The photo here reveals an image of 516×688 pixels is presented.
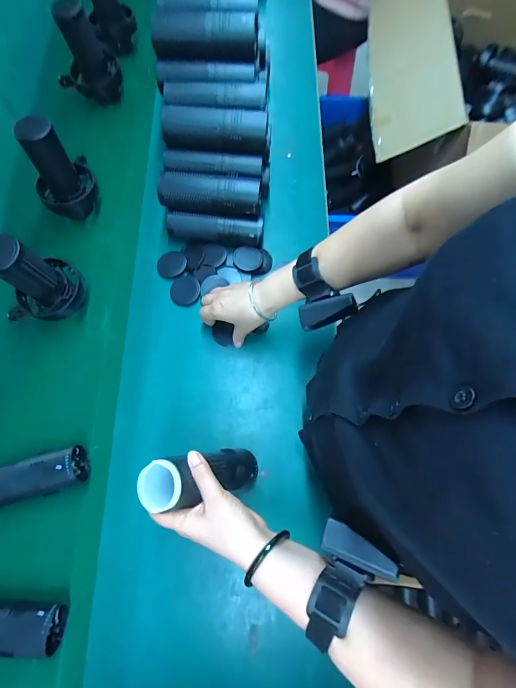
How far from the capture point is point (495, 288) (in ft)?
0.582

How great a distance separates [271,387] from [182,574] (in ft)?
0.923

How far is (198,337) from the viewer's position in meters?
0.587

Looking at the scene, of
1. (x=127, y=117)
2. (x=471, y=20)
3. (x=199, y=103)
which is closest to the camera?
(x=199, y=103)

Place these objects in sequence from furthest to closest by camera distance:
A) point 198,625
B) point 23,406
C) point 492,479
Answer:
point 23,406 > point 198,625 > point 492,479

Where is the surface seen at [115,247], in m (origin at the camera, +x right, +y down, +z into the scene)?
(-0.295, -0.200, 0.750)

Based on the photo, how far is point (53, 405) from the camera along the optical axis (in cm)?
65.2

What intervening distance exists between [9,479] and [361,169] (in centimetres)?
134.8

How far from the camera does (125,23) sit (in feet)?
2.602

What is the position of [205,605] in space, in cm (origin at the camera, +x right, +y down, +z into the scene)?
(-6.9, 34.4, 47.4)

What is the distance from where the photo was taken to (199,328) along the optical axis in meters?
0.589

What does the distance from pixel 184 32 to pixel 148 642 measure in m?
0.902

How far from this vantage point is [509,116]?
3.424ft

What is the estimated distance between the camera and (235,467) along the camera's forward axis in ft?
1.511

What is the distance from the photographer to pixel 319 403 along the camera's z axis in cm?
40.6

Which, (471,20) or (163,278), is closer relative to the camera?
(163,278)

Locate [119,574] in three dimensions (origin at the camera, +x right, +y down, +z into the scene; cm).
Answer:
(-18.4, 30.6, 47.8)

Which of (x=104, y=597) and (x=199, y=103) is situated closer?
(x=104, y=597)

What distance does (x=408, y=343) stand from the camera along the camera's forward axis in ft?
0.731

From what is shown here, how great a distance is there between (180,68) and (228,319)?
17.20 inches

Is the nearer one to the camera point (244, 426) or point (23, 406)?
point (244, 426)

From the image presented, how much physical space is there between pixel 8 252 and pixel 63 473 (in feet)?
0.982

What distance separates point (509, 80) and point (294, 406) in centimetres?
137.2
